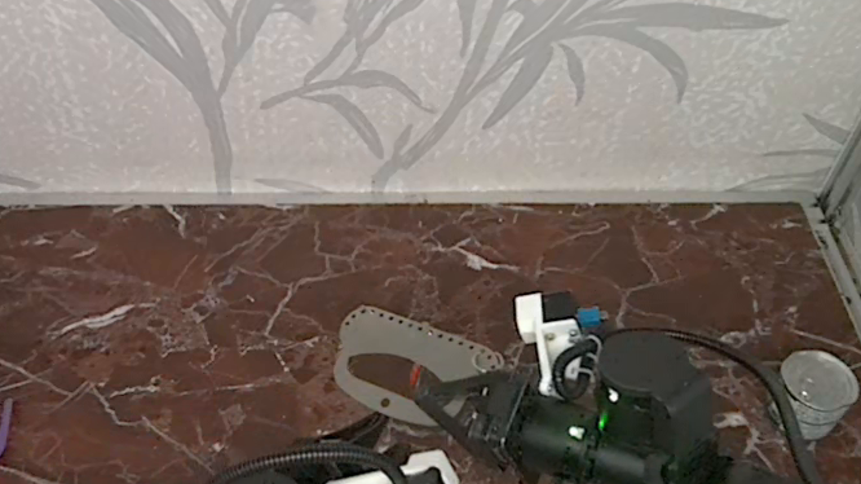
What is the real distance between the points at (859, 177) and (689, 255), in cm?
25.1
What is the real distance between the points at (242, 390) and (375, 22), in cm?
44.2
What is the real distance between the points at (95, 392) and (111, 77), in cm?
37.7
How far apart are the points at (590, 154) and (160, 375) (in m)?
0.617
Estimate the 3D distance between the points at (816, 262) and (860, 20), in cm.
29.2
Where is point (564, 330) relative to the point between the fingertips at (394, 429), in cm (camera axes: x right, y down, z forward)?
12.9, -8.4, -4.9
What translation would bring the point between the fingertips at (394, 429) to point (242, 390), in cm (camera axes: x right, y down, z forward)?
-15.4, -0.2, 26.9
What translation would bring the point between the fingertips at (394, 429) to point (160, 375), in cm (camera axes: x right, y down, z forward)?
-24.6, -1.7, 27.6
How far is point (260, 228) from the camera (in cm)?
121.4
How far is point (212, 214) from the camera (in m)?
1.231
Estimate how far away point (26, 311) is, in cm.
112.6
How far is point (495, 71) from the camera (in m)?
1.145
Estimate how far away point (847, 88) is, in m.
1.166
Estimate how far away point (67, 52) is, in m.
1.103
